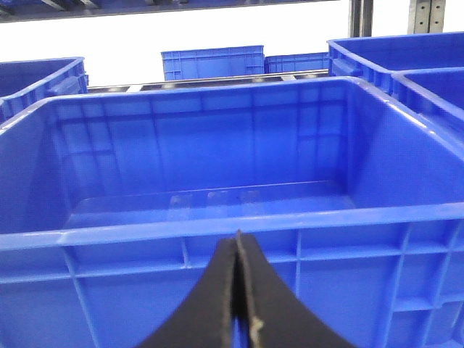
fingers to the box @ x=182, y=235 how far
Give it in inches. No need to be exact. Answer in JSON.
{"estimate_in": 4}
